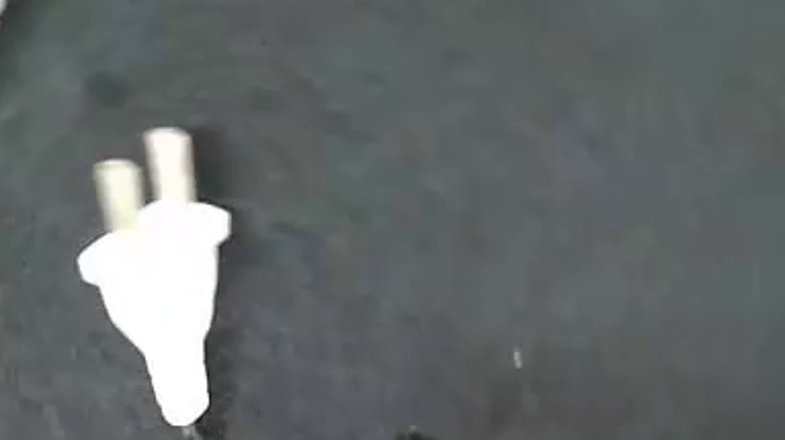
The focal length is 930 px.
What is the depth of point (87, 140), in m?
0.16
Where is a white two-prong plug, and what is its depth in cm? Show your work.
Location: (160, 279)
Edges: (78, 264), (216, 282)
Apparent size = √((216 - 78)² + (282 - 264)²) = 139 px
Real size ≈ 2.5 cm
Depth = focal length · real size / apparent size = 930 · 2.5 / 139 = 16.7 cm
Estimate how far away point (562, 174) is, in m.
0.15
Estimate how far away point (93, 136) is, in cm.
15.5
